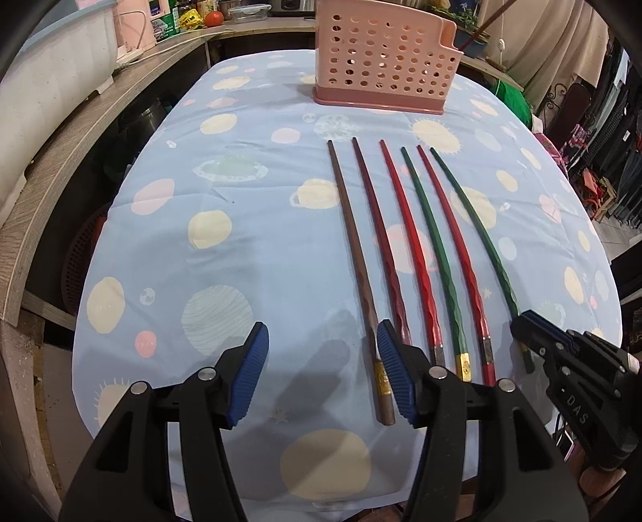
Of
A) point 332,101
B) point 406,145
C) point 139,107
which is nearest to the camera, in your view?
point 406,145

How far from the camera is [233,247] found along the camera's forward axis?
0.166 metres

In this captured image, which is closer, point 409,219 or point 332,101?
point 409,219

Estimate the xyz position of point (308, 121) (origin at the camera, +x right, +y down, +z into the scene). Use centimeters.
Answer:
(-1.4, -15.3, 24.2)

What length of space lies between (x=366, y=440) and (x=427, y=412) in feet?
0.254

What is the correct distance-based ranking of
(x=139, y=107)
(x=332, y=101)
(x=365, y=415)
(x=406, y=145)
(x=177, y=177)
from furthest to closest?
(x=139, y=107), (x=332, y=101), (x=406, y=145), (x=177, y=177), (x=365, y=415)

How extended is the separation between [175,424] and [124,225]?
173mm

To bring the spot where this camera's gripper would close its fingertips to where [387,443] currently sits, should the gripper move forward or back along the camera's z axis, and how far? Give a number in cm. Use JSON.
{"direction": "back", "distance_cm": 1.8}

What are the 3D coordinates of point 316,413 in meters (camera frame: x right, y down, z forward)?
(-0.003, 0.087, 0.121)

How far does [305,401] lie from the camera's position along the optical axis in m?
0.124

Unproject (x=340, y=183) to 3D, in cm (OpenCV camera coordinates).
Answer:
(1.6, -6.4, 19.7)

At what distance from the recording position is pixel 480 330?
5.66 inches

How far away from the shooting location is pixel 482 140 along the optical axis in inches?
10.20

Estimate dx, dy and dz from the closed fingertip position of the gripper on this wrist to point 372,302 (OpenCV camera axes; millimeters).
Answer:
(32, -8, 22)

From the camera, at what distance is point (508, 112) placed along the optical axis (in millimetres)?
359

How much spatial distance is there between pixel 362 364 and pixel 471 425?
9.2cm

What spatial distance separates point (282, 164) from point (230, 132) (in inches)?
3.43

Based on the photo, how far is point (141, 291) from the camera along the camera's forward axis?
14.6 cm

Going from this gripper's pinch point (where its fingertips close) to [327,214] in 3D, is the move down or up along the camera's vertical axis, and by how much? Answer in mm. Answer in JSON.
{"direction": "up", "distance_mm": 70}

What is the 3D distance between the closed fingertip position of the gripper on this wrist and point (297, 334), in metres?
0.021

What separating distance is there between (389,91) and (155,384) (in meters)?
0.373

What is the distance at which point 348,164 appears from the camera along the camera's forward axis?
0.211 metres

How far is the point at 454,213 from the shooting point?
7.59 inches

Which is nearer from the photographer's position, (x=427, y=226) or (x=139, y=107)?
(x=427, y=226)

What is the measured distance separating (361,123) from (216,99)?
0.691ft

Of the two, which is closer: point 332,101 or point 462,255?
point 462,255

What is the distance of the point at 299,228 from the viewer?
176 millimetres
